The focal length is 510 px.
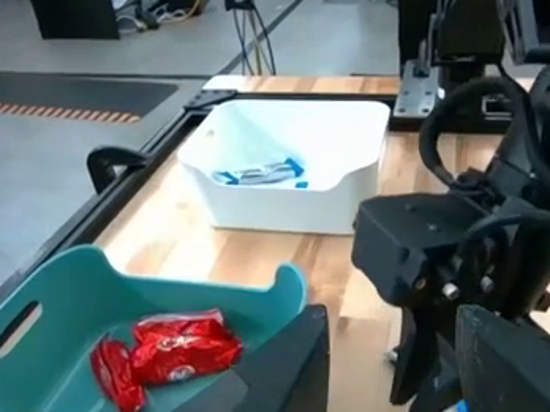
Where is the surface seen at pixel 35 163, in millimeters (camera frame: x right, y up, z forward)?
(-1142, 200, 2666)

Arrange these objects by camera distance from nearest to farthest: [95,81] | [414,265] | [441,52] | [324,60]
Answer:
[414,265] → [441,52] → [324,60] → [95,81]

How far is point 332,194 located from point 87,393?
25.2 centimetres

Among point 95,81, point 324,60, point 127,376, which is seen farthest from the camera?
point 95,81

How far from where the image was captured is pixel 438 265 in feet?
0.661

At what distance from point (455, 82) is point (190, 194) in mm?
350

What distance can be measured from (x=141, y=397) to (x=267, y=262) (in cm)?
16.9

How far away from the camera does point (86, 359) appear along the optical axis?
411 mm

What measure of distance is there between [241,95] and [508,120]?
38.4cm

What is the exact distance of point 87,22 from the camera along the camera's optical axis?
4091mm

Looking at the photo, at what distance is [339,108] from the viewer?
0.558 metres

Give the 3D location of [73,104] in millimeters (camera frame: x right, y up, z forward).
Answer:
(-1156, 583, 3207)

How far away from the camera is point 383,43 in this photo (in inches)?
130.85

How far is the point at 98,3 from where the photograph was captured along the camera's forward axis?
3.980 metres

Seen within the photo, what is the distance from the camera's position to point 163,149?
0.674 meters

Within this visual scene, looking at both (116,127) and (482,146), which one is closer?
(482,146)

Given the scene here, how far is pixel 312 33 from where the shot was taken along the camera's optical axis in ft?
11.922

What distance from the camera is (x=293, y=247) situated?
0.496 metres

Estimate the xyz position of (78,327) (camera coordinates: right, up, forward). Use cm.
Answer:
(-15.0, -9.5, 41.4)

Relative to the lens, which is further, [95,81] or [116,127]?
[95,81]

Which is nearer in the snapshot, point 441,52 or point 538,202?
point 538,202

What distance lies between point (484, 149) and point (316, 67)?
2.662 meters

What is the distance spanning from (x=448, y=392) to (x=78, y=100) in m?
3.310
